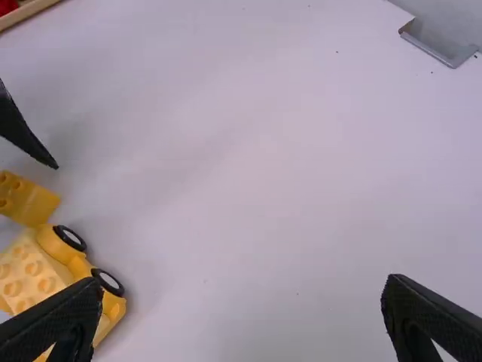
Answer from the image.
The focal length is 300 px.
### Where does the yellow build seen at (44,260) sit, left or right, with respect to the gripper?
left

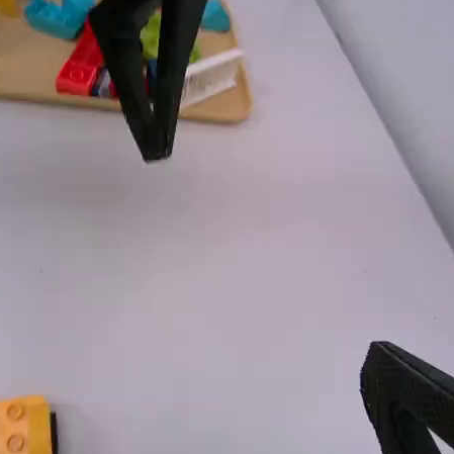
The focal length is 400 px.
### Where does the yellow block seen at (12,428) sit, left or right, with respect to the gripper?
left

